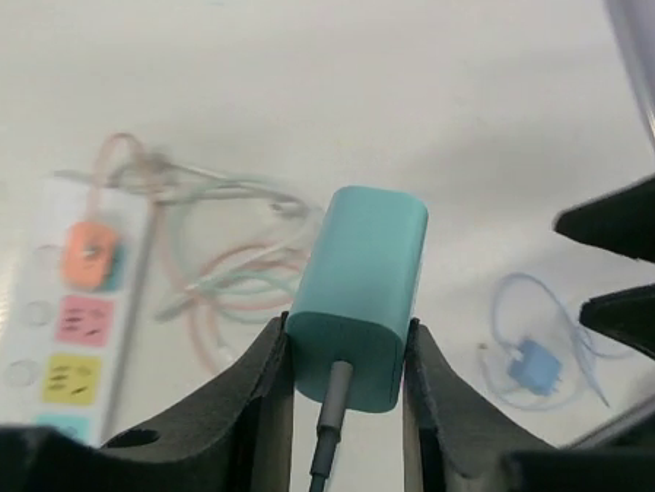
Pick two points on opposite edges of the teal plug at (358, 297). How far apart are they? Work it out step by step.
Actual size ≈ 2.6 cm
Opposite edges: (300, 287), (412, 307)
Apparent size = sqrt((412 - 300)^2 + (307 - 287)^2) = 114 px
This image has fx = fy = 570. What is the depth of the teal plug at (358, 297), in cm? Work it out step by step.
Distance = focal length * actual size / apparent size = 570 * 2.6 / 114 = 13.0 cm
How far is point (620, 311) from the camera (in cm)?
25.3
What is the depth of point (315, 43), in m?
0.565
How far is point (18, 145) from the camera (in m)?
0.437
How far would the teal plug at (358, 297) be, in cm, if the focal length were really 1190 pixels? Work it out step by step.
Distance = focal length * actual size / apparent size = 1190 * 2.6 / 114 = 27.1 cm
